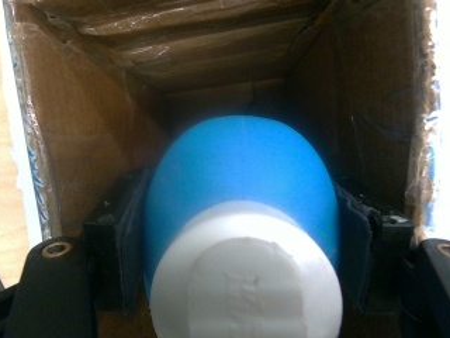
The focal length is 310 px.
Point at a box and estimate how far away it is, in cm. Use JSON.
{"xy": [135, 66], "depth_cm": 15.2}
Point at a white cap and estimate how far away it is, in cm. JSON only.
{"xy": [246, 285], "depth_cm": 5.4}
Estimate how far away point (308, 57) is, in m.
0.16
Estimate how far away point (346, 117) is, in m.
0.12
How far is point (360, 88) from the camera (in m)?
0.10
